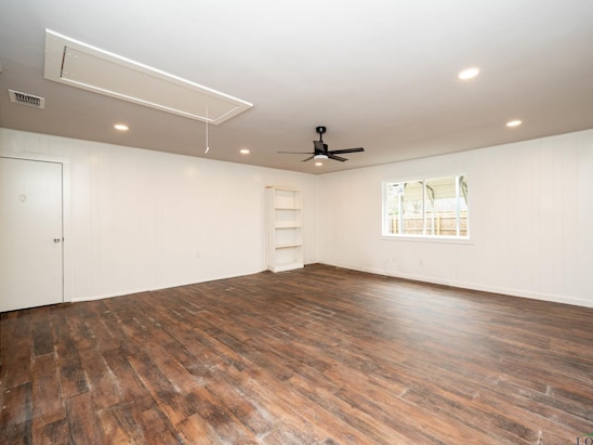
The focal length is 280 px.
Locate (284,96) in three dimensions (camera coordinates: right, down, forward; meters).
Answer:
(-0.12, -1.27, 2.83)

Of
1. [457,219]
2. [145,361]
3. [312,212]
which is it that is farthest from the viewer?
[312,212]

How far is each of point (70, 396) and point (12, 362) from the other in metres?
1.08

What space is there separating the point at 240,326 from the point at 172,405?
1.47 metres

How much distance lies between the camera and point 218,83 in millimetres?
2578

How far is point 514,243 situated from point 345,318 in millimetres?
3344

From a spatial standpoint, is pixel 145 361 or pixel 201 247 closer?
pixel 145 361

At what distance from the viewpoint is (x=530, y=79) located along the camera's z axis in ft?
8.04

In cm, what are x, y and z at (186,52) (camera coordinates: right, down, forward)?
(-81, -126, 210)

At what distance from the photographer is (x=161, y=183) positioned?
17.7 feet

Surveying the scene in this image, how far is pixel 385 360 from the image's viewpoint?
2.60m

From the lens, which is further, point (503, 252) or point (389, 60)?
point (503, 252)

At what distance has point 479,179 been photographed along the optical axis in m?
5.03

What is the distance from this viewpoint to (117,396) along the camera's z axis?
216 cm

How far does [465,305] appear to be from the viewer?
410cm

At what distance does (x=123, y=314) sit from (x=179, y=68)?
3340 millimetres

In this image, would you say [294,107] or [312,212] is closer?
[294,107]

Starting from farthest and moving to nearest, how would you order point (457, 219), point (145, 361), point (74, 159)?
1. point (457, 219)
2. point (74, 159)
3. point (145, 361)

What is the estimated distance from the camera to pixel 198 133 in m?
4.16

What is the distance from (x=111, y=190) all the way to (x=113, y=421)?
13.3 feet

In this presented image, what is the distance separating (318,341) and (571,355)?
7.92 ft

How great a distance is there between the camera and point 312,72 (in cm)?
235

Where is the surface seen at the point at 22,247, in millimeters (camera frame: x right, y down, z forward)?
(-3995, 364, 4209)
